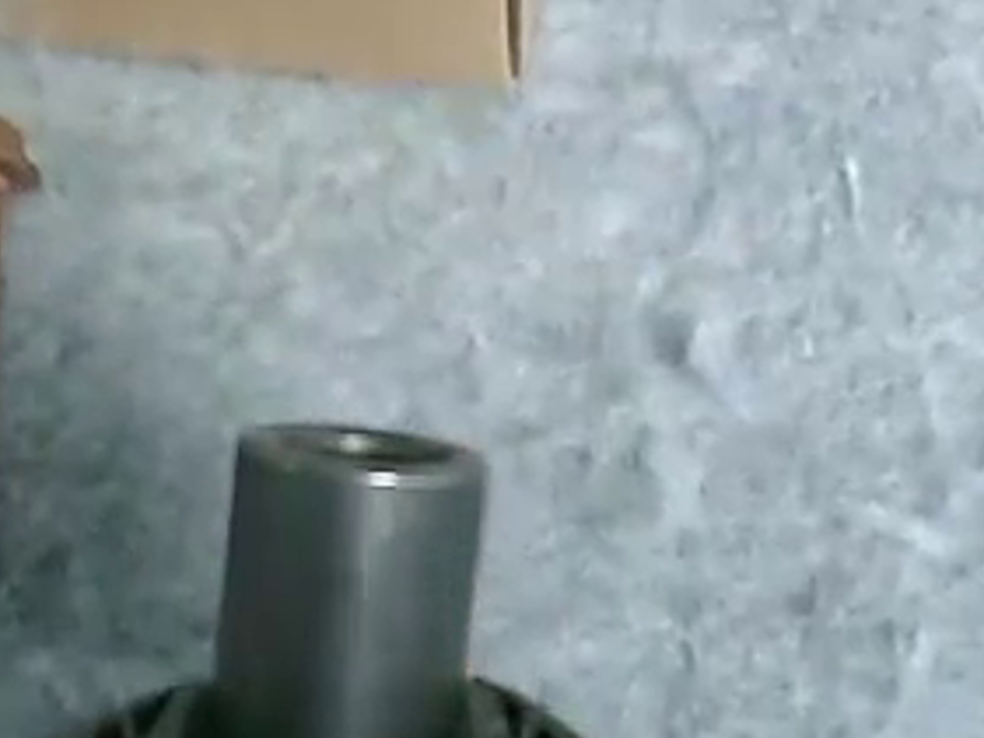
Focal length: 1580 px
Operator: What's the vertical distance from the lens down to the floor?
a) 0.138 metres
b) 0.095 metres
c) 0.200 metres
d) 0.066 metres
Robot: c)
